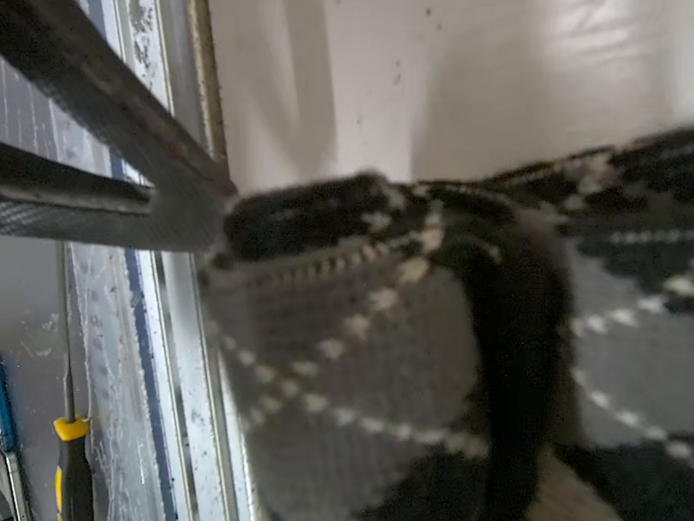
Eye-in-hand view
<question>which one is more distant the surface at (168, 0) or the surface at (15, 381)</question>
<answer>The surface at (15, 381)</answer>
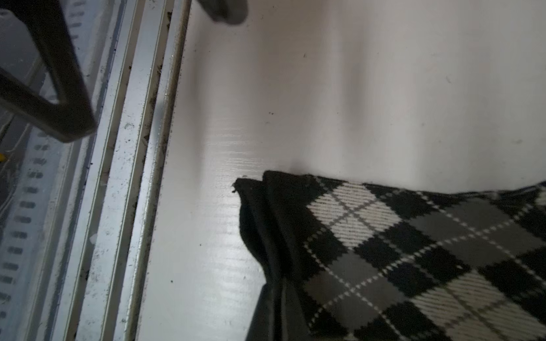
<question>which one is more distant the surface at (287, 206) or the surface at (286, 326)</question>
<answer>The surface at (287, 206)</answer>
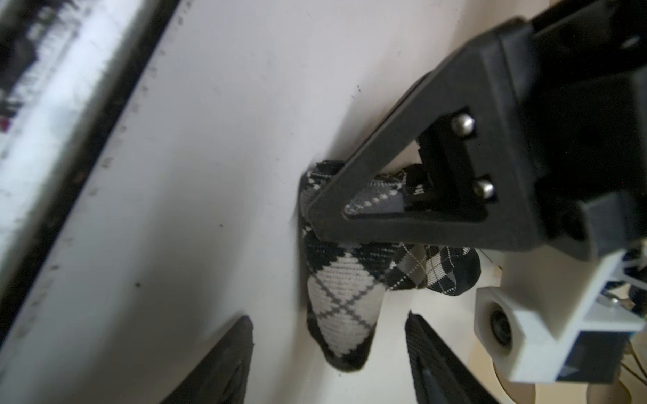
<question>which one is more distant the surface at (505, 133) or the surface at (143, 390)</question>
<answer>The surface at (143, 390)</answer>
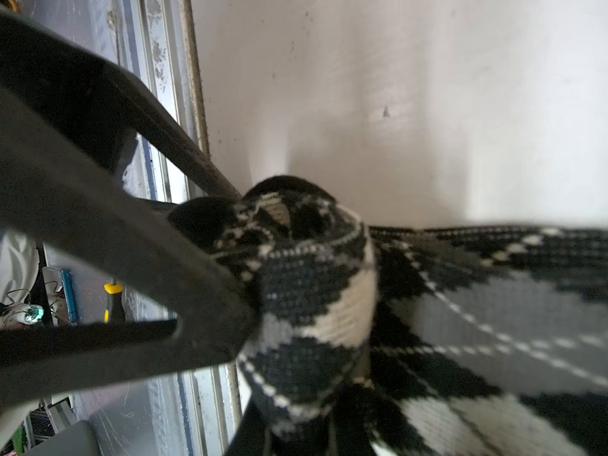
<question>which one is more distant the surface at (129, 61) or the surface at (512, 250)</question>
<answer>The surface at (129, 61)</answer>
